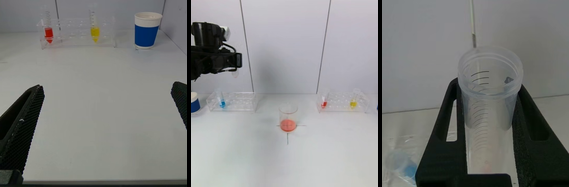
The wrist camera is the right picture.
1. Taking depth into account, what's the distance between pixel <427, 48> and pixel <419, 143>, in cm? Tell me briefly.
Looks like 21.3 cm.
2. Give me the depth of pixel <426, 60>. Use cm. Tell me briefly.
Approximately 33.3 cm.
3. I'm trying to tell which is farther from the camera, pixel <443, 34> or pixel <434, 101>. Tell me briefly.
The farther one is pixel <434, 101>.
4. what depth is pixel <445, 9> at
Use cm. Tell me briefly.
Roughly 25.8 cm from the viewpoint.
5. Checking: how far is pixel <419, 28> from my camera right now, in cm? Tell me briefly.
27.9 cm, roughly.
